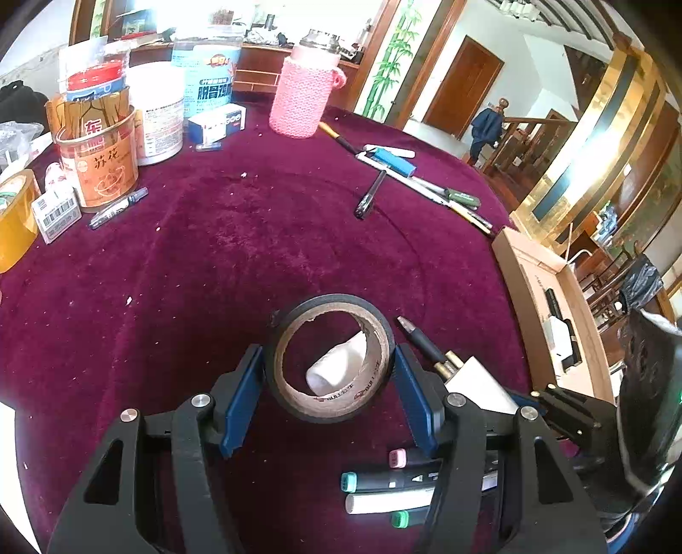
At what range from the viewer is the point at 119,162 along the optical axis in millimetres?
162

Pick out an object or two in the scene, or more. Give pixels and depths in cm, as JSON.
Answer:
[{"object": "burgundy tablecloth", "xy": [256, 239], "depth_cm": 21.3}]

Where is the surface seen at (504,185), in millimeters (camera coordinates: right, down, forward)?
(2057, -1098, 2397)

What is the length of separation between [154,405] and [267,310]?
10.0 cm

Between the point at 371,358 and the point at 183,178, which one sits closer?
the point at 371,358

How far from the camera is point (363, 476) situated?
11.7 centimetres

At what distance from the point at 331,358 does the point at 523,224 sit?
230.6 centimetres

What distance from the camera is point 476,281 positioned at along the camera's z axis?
10.95 inches

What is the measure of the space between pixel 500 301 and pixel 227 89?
1.495ft

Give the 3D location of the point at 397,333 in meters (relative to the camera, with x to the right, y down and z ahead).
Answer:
(0.056, 0.042, 0.199)

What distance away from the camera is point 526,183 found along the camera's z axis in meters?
2.28

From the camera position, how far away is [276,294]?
0.618 ft

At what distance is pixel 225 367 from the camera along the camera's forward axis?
0.478ft

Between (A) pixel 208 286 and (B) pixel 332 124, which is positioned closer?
(A) pixel 208 286

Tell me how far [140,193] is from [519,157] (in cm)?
387.2

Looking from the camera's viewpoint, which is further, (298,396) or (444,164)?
(444,164)

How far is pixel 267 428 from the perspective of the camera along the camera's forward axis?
0.13 meters

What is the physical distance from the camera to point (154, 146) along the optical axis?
0.21 metres
